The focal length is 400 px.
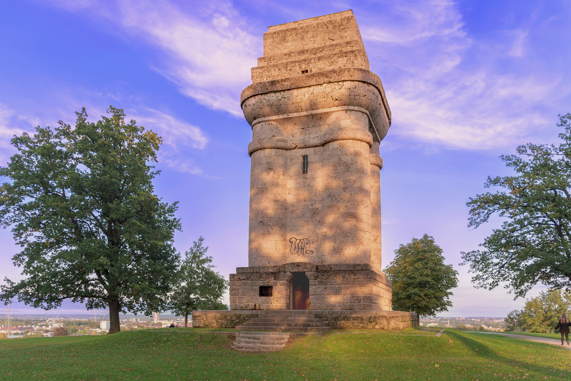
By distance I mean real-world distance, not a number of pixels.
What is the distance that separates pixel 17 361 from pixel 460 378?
14.3m

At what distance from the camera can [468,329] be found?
3534 centimetres

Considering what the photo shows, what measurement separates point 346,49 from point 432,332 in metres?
15.0

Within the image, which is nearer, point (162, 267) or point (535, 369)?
point (535, 369)

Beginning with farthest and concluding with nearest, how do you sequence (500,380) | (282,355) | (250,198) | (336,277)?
(250,198)
(336,277)
(282,355)
(500,380)

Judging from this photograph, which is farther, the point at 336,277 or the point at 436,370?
the point at 336,277

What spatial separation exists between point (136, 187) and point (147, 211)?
68.8 inches

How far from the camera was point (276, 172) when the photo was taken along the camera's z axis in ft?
71.2

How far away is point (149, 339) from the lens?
16.4 meters

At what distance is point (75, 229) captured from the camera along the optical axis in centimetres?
2439

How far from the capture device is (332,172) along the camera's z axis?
20.5m

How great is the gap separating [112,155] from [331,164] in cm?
1349

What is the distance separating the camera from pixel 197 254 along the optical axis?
34656 millimetres

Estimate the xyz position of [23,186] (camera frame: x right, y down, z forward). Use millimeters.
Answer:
(-15460, -260, 23906)

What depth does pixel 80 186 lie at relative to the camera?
2430 cm

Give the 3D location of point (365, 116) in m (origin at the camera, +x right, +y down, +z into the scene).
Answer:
(4.21, -3.90, 21.36)

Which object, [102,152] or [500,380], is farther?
[102,152]

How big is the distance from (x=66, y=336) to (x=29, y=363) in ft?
50.7

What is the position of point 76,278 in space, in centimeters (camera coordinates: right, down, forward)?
(-1235, 522, 2394)

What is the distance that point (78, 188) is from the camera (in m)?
24.5

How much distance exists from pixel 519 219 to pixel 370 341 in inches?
650

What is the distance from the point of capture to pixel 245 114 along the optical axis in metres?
23.3

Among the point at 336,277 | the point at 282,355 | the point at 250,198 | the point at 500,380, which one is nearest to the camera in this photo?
the point at 500,380
